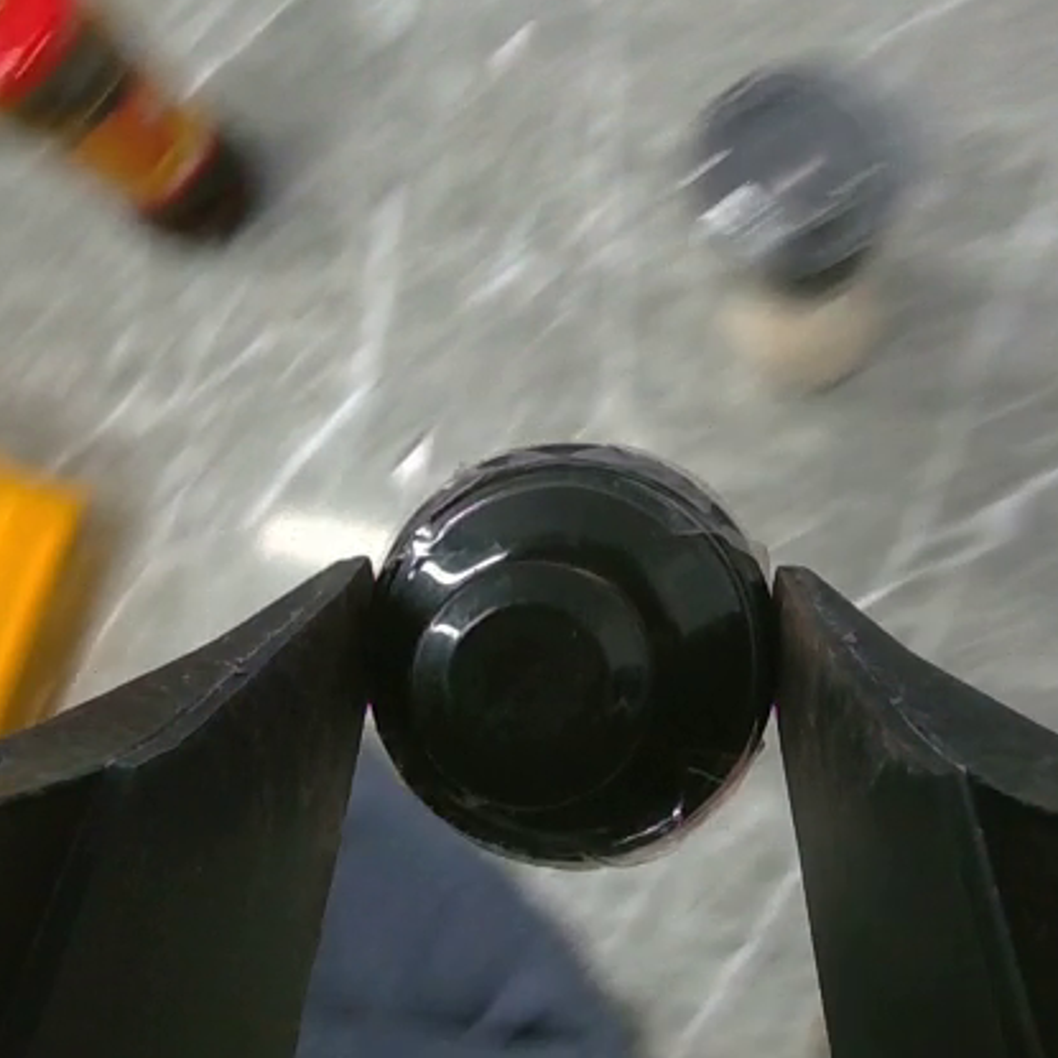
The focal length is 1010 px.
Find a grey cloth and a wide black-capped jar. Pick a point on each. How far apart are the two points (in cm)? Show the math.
Grey cloth: pixel (447, 980), depth ≈ 36.5 cm
Wide black-capped jar: pixel (572, 633), depth ≈ 12.8 cm
Offset across the image ≈ 17.6 cm
Depth offset = 36.5 - 12.8 = 23.7 cm
Straight-line distance = √(offset across the image² + depth offset²) = √(17.6² + 23.7²) = 29.5 cm
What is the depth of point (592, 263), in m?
0.429
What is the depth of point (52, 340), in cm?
46.9
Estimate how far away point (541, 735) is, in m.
0.129
